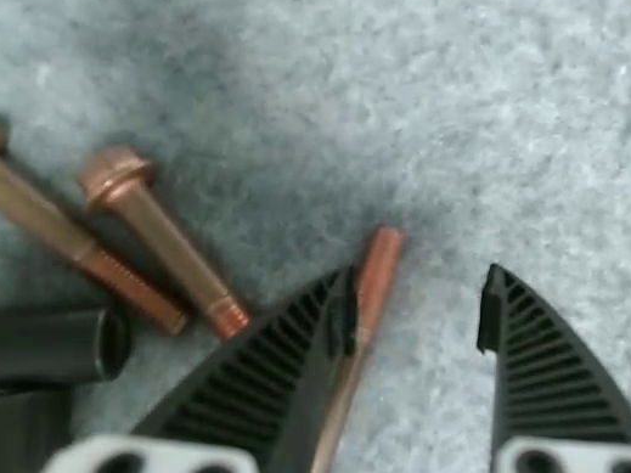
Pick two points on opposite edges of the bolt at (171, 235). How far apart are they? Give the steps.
Physical span ≈ 4.6 cm
Edge pixels: (91, 157), (234, 296)
Span in the image = √((234 - 91)² + (296 - 157)²) = 199 px
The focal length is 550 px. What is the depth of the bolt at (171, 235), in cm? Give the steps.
Distance from the camera = focal length · physical span / span in the image = 550 · 4.6 / 199 = 12.7 cm
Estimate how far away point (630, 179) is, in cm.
15.8
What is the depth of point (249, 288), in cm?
13.7
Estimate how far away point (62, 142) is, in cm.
14.0
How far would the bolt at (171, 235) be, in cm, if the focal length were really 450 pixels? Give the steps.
Distance from the camera = focal length · physical span / span in the image = 450 · 4.6 / 199 = 10.4 cm
